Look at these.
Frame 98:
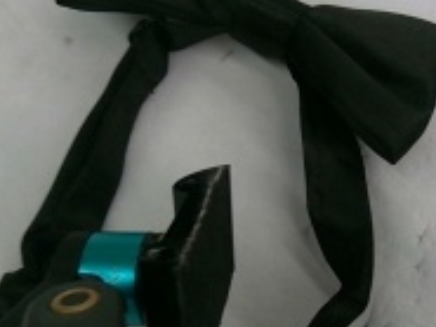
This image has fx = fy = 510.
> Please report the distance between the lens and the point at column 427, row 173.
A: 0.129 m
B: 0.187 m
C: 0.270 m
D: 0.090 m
A
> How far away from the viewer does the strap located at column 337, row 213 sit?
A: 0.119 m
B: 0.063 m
A
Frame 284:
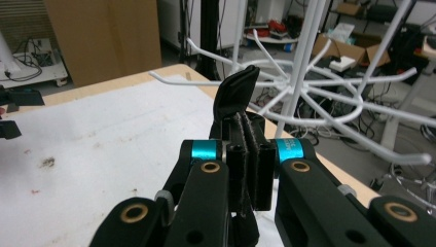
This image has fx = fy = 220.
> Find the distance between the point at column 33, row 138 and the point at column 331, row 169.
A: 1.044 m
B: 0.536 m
B
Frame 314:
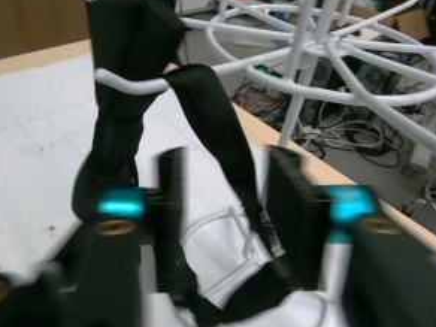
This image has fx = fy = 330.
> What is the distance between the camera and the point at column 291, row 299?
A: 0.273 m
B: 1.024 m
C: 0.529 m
A
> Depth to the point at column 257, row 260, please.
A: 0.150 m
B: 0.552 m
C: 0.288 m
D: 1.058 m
C
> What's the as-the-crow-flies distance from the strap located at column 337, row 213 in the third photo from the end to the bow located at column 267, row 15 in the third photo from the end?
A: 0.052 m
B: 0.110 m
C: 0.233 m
A
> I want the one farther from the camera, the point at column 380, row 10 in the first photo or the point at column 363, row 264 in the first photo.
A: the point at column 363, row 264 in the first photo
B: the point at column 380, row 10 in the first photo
B
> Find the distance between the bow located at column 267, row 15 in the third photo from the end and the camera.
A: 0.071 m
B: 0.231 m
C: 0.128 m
C
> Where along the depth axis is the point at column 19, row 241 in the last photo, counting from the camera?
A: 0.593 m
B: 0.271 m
B
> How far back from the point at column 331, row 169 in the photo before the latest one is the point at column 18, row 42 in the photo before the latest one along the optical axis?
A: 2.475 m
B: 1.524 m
B
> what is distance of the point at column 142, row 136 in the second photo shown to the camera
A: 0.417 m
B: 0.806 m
A
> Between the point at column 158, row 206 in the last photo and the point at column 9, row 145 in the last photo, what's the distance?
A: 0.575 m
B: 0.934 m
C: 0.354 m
C
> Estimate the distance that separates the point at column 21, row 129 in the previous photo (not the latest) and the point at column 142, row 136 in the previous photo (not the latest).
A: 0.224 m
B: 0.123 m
A
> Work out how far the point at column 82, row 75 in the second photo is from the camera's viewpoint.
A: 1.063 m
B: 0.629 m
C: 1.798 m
C
